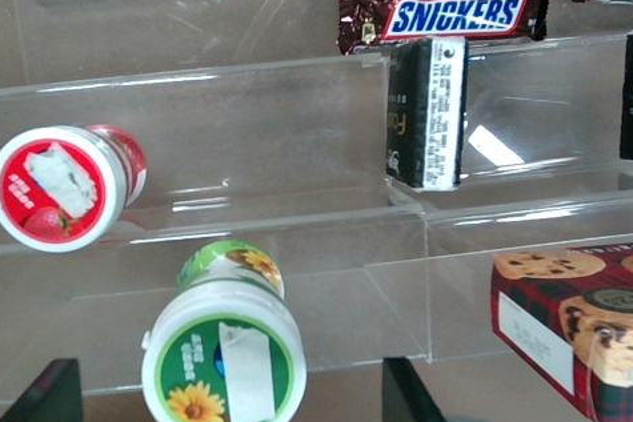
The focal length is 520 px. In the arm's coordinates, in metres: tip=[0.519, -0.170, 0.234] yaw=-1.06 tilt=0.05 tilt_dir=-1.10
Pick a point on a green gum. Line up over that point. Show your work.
Green gum: at (224, 364)
Going straight down, the gripper lands at: (234, 347)
Gap right in the image ~ -0.003 m
Gap up in the image ~ -0.006 m
Image right, in the arm's axes = (cos(yaw), sin(yaw)) = (cos(-1.06), sin(-1.06)) = (0.489, -0.872)
Image up, in the arm's axes = (-sin(yaw), cos(yaw)) = (0.872, 0.489)
Move = gap right * image right + gap up * image up = -0.003 * (0.489, -0.872) + (-0.006) * (0.872, 0.489) = (-0.007, 0.000) m
Goal = tip + move = (0.519, -0.170) + (-0.007, 0.000) = (0.512, -0.170) m
Distance to move = sqrt((-0.007)**2 + 0.000**2) = 0.007 m
Lined up before the move (within 0.02 m)? 0.007 < 0.02, so yes
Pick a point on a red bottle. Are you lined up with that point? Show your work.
Red bottle: at (61, 184)
Going straight down, the gripper lands at: (234, 347)
Gap right in the image ~ -0.073 m
Gap up in the image ~ 0.048 m
Image right, in the arm's axes = (cos(yaw), sin(yaw)) = (cos(-1.06), sin(-1.06)) = (0.489, -0.872)
Image up, in the arm's axes = (-sin(yaw), cos(yaw)) = (0.872, 0.489)
Move = gap right * image right + gap up * image up = -0.073 * (0.489, -0.872) + 0.048 * (0.872, 0.489) = (0.006, 0.087) m
Goal = tip + move = (0.519, -0.170) + (0.006, 0.087) = (0.525, -0.083) m
Distance to move = sqrt(0.006**2 + 0.087**2) = 0.087 m
Lined up (within 0.02 m)? 0.087 >= 0.02, so no
